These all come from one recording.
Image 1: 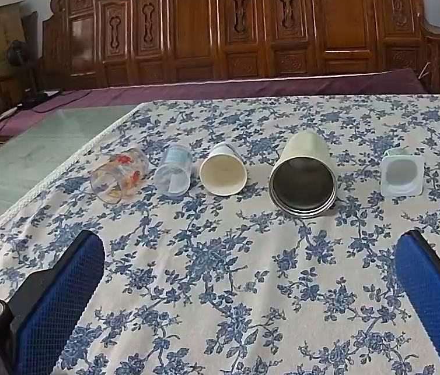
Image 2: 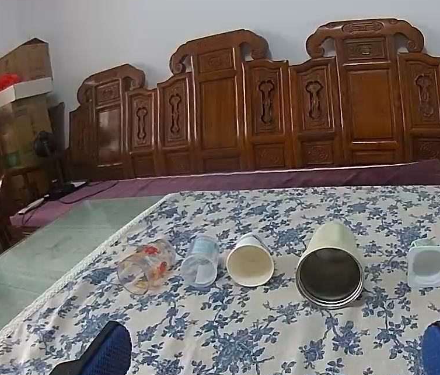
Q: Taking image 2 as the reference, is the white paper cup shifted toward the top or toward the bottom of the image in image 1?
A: toward the top
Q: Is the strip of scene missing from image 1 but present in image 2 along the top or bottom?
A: top
